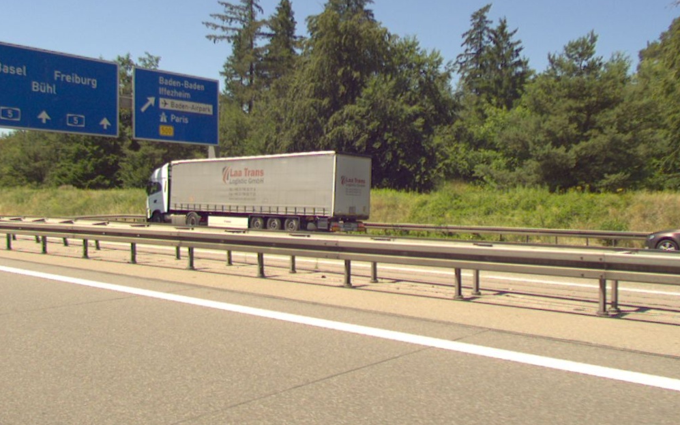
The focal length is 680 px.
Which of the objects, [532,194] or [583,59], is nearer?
[532,194]

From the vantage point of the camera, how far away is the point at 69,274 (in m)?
12.8

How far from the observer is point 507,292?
10171mm

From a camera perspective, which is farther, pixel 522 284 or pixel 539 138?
pixel 539 138

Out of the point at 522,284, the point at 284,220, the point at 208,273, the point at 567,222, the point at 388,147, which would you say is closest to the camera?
the point at 522,284

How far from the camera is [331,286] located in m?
10.8

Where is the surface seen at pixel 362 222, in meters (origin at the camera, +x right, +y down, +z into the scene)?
(0.99, 0.41, 30.54)

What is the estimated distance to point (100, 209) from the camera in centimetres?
5906

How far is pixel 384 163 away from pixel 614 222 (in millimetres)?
9981

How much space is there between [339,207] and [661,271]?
78.2ft

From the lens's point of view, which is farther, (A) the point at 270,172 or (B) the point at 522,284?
(A) the point at 270,172

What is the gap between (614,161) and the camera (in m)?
39.2

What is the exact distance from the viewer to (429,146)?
5611 centimetres

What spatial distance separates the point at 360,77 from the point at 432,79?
21.3 feet

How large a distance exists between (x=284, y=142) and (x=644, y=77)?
29.6 m

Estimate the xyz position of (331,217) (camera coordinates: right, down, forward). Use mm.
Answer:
(-383, 245, 31127)

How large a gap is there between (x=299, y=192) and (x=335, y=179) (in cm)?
254

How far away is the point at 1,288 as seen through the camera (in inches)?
418

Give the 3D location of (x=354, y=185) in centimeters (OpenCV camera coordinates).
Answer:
(64, -117, 3044)

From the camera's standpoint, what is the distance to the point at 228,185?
3661 cm

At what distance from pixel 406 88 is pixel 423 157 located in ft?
19.9

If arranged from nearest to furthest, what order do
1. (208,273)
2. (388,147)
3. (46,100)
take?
1. (208,273)
2. (46,100)
3. (388,147)

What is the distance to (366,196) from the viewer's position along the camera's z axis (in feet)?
99.2
